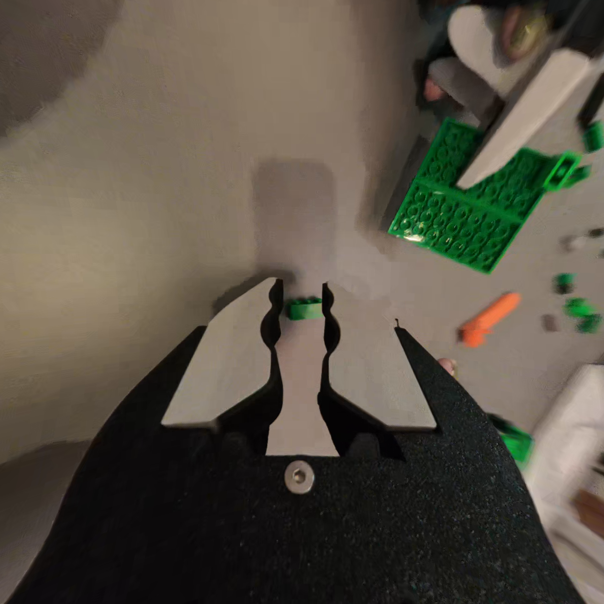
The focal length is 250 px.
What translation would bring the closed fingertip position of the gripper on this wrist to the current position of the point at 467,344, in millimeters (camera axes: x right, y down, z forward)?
(146, 47, 80)

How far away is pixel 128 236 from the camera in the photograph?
0.121 metres

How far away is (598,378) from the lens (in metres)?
0.350

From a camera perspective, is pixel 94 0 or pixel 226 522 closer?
pixel 226 522

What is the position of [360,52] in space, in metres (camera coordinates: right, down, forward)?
(0.032, -0.138, 0.140)

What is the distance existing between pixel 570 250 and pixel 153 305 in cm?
38.7

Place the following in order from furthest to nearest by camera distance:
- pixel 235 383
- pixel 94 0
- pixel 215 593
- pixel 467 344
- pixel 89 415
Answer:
pixel 467 344, pixel 89 415, pixel 94 0, pixel 235 383, pixel 215 593

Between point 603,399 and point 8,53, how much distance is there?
65.6 cm

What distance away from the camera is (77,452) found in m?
0.134

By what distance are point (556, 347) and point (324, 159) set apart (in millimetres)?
352

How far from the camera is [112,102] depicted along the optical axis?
10.7 centimetres

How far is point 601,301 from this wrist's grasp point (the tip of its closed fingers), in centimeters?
41.0

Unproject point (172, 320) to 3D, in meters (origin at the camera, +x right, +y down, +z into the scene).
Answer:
(-0.070, 0.010, 0.137)

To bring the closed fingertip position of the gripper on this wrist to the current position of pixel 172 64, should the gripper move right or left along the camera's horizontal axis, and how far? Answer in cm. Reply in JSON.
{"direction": "left", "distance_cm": 5.7}

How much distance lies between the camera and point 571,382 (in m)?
0.332

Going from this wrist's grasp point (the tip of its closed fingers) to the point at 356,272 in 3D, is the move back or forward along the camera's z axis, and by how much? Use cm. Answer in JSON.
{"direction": "forward", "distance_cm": 3.0}

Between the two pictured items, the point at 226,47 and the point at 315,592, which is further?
the point at 226,47

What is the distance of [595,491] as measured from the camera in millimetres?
573

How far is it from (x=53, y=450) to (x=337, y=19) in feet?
0.872

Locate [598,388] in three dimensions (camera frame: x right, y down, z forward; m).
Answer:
(0.416, 0.121, 0.356)

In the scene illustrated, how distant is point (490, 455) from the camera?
57 millimetres

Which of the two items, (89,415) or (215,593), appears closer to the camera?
(215,593)

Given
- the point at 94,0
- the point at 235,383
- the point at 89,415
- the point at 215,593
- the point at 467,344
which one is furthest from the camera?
the point at 467,344

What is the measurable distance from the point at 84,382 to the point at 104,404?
0.016m

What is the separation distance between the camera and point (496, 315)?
0.233 m

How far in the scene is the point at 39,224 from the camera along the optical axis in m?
0.108

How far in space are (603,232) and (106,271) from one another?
1.446 ft
